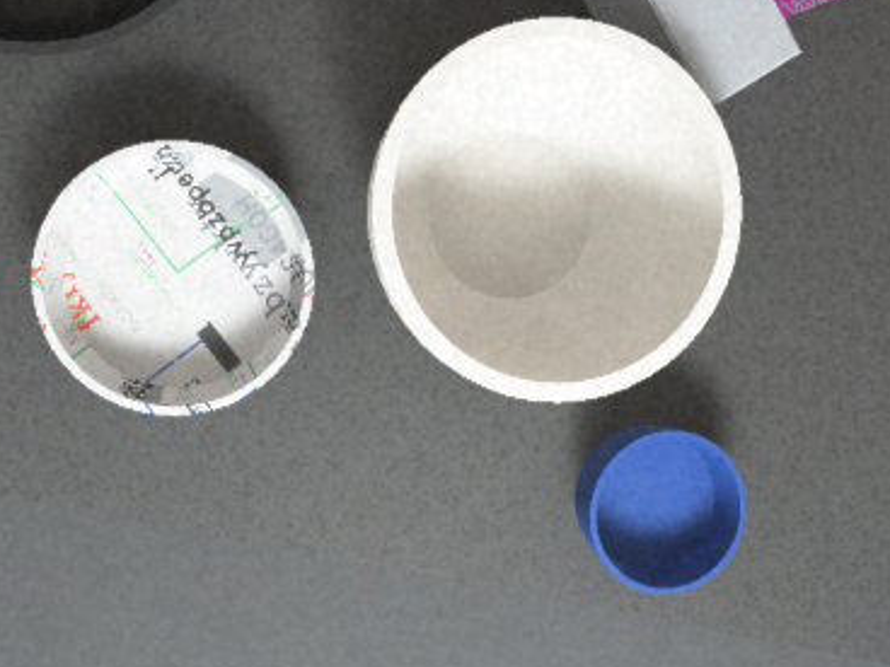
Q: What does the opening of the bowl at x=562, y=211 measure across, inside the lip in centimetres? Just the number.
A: 8.0
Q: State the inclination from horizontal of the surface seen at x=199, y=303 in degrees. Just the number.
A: 0
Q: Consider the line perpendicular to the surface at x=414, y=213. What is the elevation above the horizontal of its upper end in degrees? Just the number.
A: 39
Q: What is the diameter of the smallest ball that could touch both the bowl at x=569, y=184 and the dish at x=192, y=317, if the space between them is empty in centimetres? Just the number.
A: 1.7
